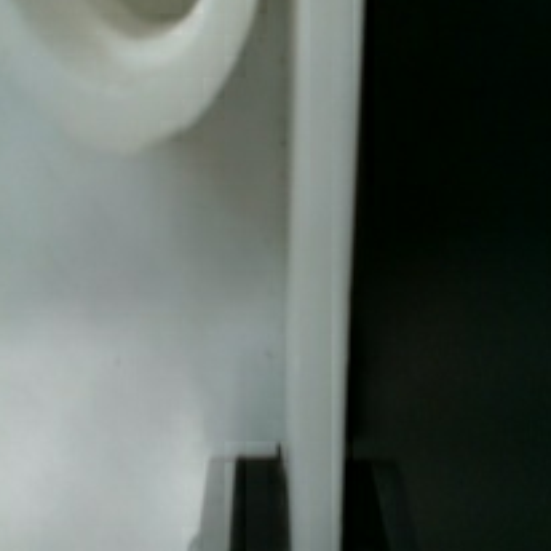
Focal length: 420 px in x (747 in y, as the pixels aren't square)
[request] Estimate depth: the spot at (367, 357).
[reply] 7.0 centimeters
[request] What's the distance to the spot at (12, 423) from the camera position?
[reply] 6.9 centimeters
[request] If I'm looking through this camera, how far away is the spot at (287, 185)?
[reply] 6.3 centimeters
